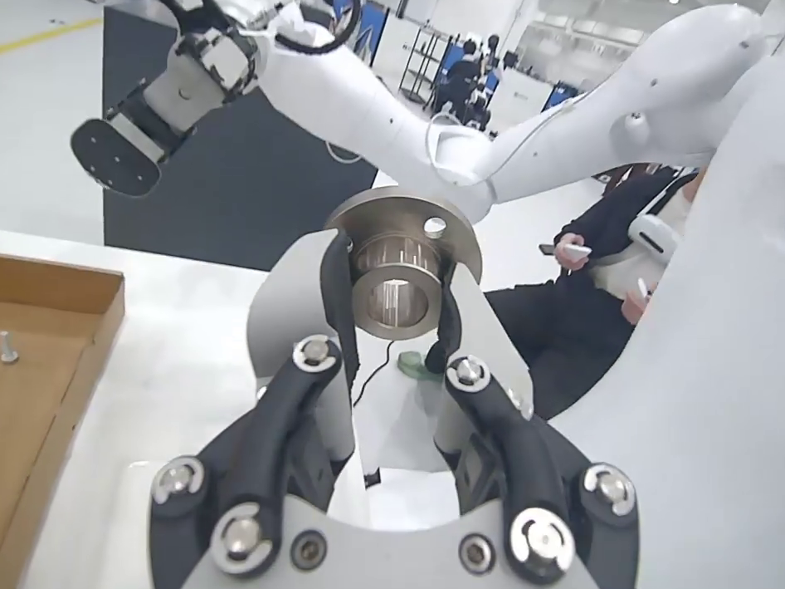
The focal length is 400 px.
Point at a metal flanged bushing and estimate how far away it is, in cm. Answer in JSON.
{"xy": [407, 240], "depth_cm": 13.0}
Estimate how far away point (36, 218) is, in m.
1.568
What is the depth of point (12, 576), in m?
0.248
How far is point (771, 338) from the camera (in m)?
0.219
